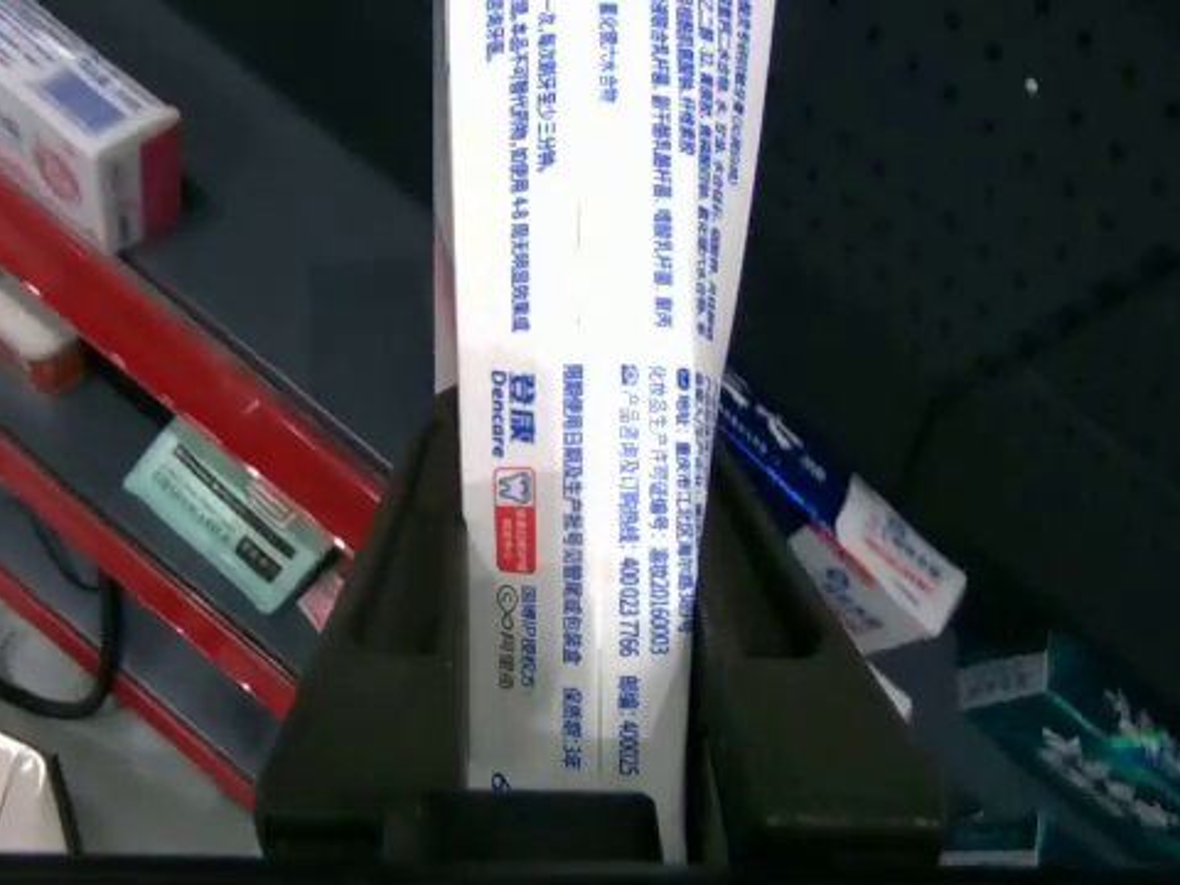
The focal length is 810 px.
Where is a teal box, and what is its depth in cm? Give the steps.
Position in the image: (227, 512)
Edge pixels: (150, 450), (305, 582)
Apparent size = sqrt((305 - 150)^2 + (582 - 450)^2) = 204 px
Actual size ≈ 17.7 cm
Depth = focal length * actual size / apparent size = 810 * 17.7 / 204 = 70.3 cm
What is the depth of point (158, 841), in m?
1.043
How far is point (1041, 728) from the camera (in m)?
0.383
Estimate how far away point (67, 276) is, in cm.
35.8
